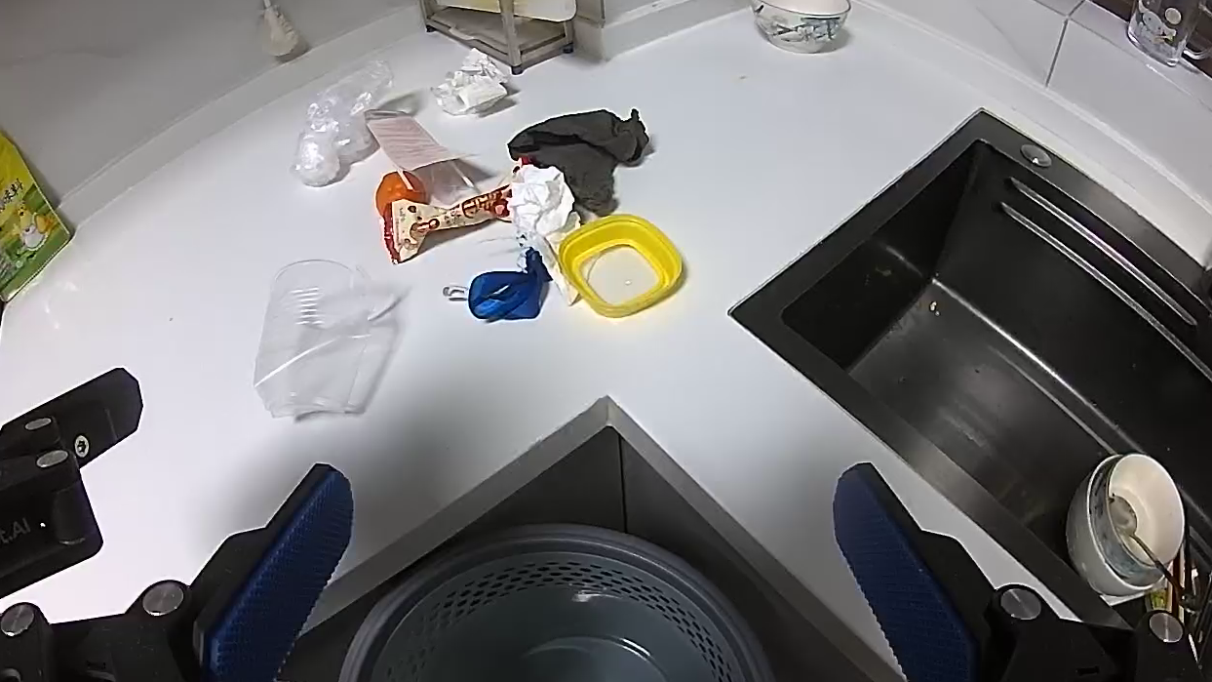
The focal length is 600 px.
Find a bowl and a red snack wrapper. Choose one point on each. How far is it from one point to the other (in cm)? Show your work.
Bowl: pixel (798, 17), depth ≈ 54.3 cm
Red snack wrapper: pixel (408, 223), depth ≈ 40.5 cm
Difference across the image ≈ 42.4 cm
Depth difference = 54.3 - 40.5 = 13.8 cm
Total distance = √(difference across the image² + depth difference²) = √(42.4² + 13.8²) = 44.6 cm
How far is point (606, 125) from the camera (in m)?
0.450
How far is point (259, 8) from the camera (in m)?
0.546
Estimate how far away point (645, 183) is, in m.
0.449
